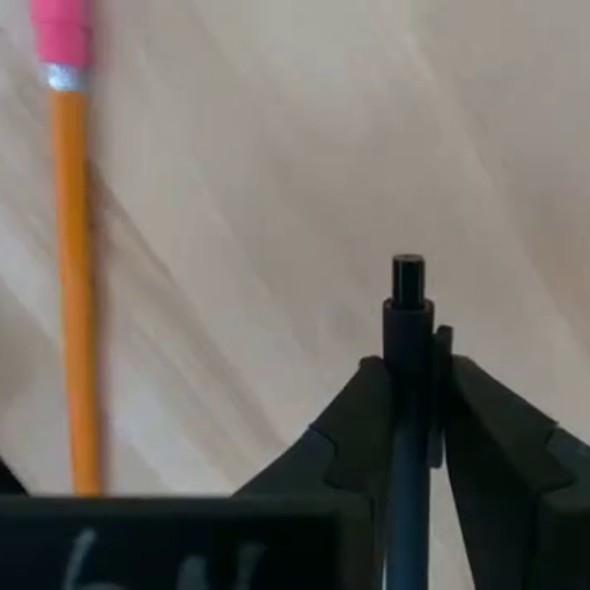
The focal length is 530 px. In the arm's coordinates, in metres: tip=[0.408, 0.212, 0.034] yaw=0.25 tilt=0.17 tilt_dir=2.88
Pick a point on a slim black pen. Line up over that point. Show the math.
Slim black pen: pixel (408, 304)
Where the gripper would land: (421, 383)
Offset right in the picture ≈ -0.002 m
Offset up in the picture ≈ 0.019 m
Picture right, in the arm's axes = (cos(yaw), sin(yaw)) = (cos(0.25), sin(0.25)) = (0.969, 0.247)
Picture up, in the arm's axes = (-sin(yaw), cos(yaw)) = (-0.247, 0.969)
Move = offset right × picture right + offset up × picture up = -0.002 × (0.969, 0.247) + 0.019 × (-0.247, 0.969) = (-0.007, 0.018) m
Goal = tip + move = (0.408, 0.212) + (-0.007, 0.018) = (0.401, 0.230) m
Distance to move = √((-0.007)² + 0.018²) = 0.019 m
Already lined up (within 0.02 m)? 0.019 < 0.02, so yes
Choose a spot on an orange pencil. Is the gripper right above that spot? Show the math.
Orange pencil: pixel (71, 281)
Where the gripper would land: (421, 383)
Offset right in the picture ≈ -0.105 m
Offset up in the picture ≈ 0.008 m
Picture right, in the arm's axes = (cos(yaw), sin(yaw)) = (cos(0.25), sin(0.25)) = (0.969, 0.247)
Picture up, in the arm's axes = (-sin(yaw), cos(yaw)) = (-0.247, 0.969)
Move = offset right × picture right + offset up × picture up = -0.105 × (0.969, 0.247) + 0.008 × (-0.247, 0.969) = (-0.104, -0.018) m
Goal = tip + move = (0.408, 0.212) + (-0.104, -0.018) = (0.304, 0.194) m
Distance to move = √((-0.104)² + (-0.018)²) = 0.106 m
Lined up (within 0.02 m)? 0.106 ≥ 0.02, so no
